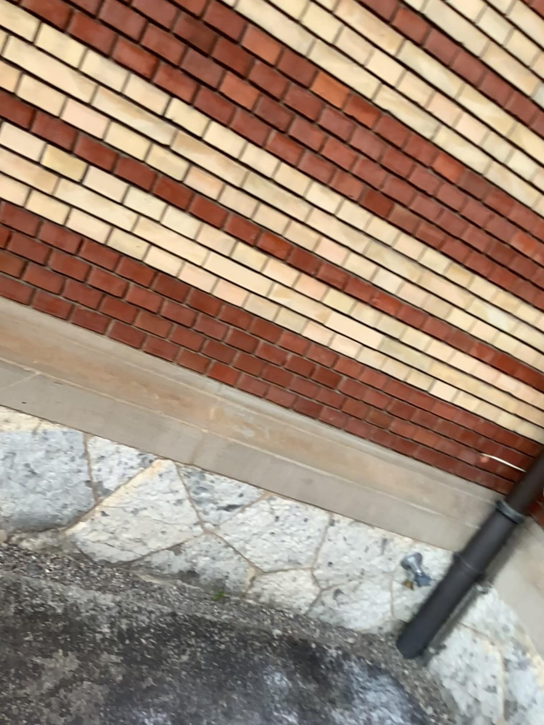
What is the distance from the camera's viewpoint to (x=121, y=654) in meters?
1.96

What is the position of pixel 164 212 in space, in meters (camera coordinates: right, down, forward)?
(-0.34, -0.45, 1.89)

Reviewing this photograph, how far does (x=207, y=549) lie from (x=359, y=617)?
87 centimetres

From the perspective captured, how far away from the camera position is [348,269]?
2.13 metres

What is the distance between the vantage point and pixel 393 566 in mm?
2648

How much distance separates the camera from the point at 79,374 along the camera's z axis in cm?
197

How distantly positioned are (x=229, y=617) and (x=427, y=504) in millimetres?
952

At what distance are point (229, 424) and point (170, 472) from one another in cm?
28

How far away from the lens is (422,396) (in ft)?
8.00

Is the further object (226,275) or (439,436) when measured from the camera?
(439,436)

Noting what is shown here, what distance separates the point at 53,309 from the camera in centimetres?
194

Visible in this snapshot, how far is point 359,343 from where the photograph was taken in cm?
227

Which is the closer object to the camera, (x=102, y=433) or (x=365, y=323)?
(x=102, y=433)

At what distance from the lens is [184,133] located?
180 centimetres

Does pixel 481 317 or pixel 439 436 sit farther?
pixel 439 436

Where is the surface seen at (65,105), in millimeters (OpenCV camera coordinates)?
(-588, -713, 1702)

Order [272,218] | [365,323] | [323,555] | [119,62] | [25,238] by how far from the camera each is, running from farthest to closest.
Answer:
[323,555], [365,323], [272,218], [25,238], [119,62]

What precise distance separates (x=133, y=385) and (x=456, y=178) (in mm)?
1333

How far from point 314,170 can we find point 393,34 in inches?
18.2

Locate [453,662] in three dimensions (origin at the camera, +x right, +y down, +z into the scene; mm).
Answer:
(782, 1323, 2564)

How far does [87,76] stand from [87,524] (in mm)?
1498

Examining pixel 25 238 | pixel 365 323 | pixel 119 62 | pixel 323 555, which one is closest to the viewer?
pixel 119 62

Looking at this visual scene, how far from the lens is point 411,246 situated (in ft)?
7.05
